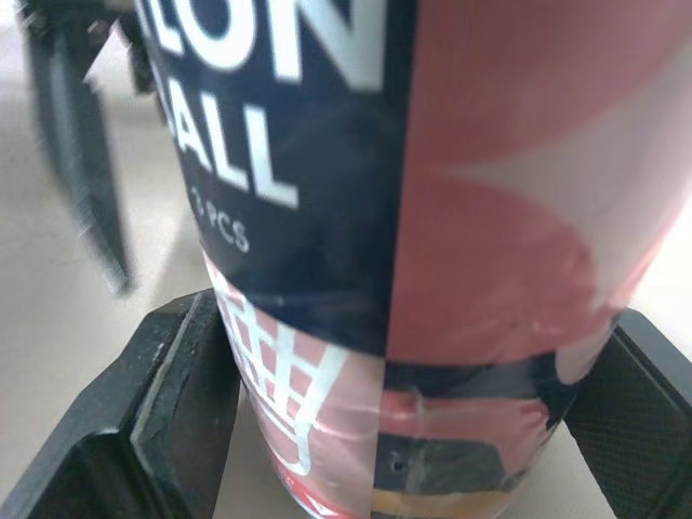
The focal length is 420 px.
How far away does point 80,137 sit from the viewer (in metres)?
0.104

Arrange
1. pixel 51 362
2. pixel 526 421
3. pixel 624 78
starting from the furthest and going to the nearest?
pixel 51 362
pixel 526 421
pixel 624 78

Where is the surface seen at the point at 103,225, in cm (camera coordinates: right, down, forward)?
(-5.6, -0.8, 9.8)

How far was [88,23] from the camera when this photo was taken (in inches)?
4.51

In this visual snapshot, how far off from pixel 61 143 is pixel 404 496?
0.109 metres

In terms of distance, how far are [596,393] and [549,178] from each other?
0.049 m

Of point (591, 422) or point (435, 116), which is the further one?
point (591, 422)

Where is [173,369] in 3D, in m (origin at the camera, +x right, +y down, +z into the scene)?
(-0.025, 0.016, 0.061)

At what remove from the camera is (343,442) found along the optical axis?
0.060m

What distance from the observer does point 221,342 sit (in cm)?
7.3

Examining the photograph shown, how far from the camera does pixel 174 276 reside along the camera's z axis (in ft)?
0.402

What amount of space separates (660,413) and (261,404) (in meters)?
0.058

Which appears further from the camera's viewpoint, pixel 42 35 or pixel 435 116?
pixel 42 35

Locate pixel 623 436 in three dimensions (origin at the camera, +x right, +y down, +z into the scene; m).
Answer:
(0.043, 0.027, 0.066)

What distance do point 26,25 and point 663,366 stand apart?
0.157m

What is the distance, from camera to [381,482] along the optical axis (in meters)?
0.063

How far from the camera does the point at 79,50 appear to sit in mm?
114

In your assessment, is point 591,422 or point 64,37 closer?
point 591,422

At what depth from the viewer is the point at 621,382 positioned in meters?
0.066

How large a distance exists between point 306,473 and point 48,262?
106 mm

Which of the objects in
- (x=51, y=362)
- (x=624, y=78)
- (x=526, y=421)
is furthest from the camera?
(x=51, y=362)

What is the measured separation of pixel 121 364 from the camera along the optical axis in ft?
0.202

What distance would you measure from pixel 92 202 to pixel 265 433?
0.218 feet
